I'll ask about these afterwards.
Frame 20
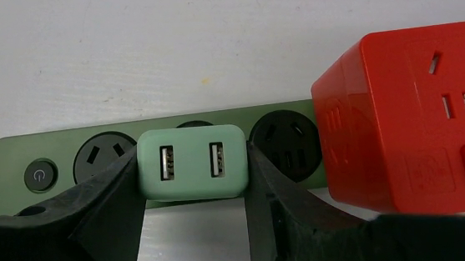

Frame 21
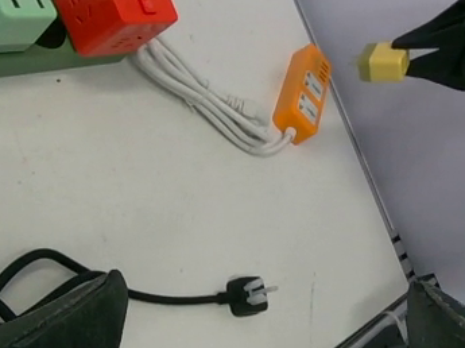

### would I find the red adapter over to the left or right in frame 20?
Right

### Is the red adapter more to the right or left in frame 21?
Left

